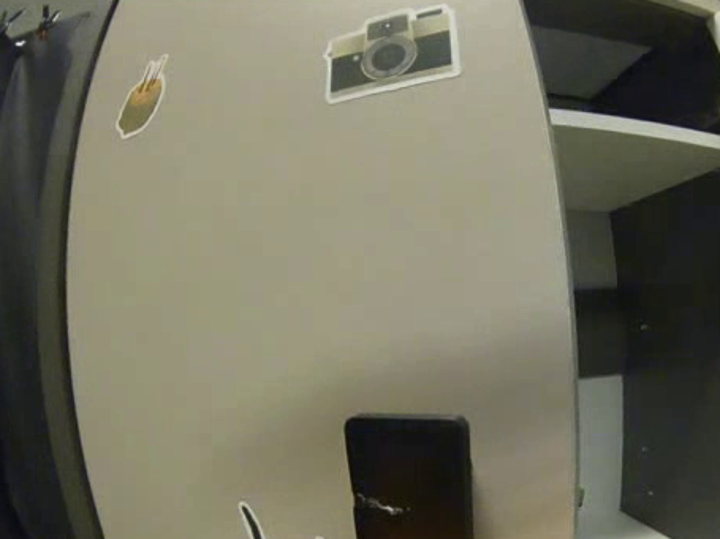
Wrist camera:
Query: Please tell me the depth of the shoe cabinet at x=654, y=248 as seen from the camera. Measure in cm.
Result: About 12.3 cm.
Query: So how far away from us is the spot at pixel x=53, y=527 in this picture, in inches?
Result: About 5.6 in.
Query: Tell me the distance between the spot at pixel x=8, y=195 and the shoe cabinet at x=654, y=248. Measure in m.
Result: About 0.227 m.
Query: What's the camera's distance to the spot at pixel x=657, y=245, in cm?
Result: About 12.1 cm.
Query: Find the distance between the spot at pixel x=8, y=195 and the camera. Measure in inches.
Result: About 6.5 in.
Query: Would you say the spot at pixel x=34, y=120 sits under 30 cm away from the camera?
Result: Yep.
